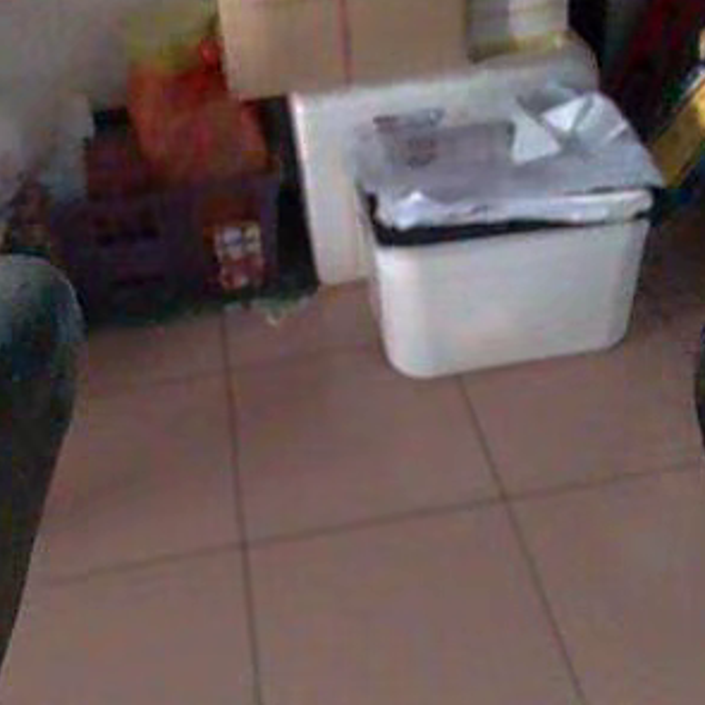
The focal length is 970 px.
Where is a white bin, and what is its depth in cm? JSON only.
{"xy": [505, 299], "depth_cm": 103.6}
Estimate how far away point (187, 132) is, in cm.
112.8
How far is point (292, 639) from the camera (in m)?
0.867
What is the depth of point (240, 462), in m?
1.033
